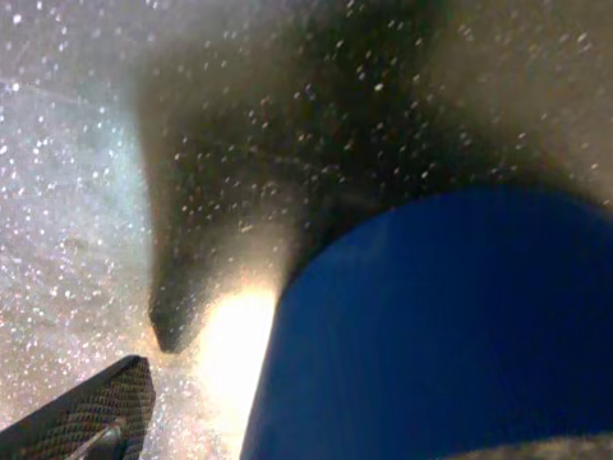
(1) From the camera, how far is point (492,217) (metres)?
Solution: 0.067 m.
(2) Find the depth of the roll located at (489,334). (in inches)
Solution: 1.9 in.
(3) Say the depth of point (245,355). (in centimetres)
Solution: 10.2 cm.
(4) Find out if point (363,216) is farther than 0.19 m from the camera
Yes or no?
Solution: No.
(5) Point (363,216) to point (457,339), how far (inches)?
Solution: 1.4 in.
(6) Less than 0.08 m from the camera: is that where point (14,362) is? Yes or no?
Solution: No.
